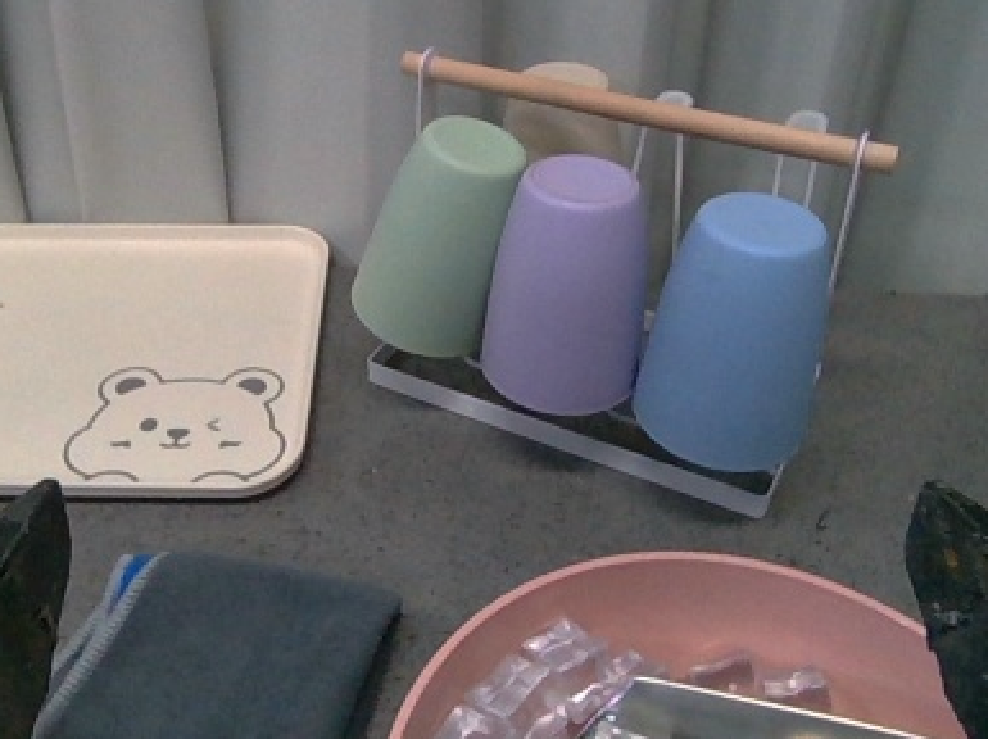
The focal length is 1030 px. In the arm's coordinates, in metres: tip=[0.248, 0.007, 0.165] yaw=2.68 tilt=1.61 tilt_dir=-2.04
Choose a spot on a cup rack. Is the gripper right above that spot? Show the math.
Cup rack: pixel (671, 116)
Going straight down, the gripper lands: below the image
Error right in the image: about 0.133 m
Error up in the image: about 0.411 m
Image right, in the arm's axes = (cos(yaw), sin(yaw)) = (cos(2.68), sin(2.68)) = (-0.895, 0.445)
Image up, in the arm's axes = (-sin(yaw), cos(yaw)) = (-0.445, -0.895)
Move = error right * image right + error up * image up = 0.133 * (-0.895, 0.445) + 0.411 * (-0.445, -0.895) = (-0.302, -0.309) m
Goal = tip + move = (0.248, 0.007) + (-0.302, -0.309) = (-0.054, -0.302) m
Distance to move = sqrt((-0.302)^2 + (-0.309)^2) = 0.432 m
Lined up (within 0.02 m)? 0.432 >= 0.02, so no
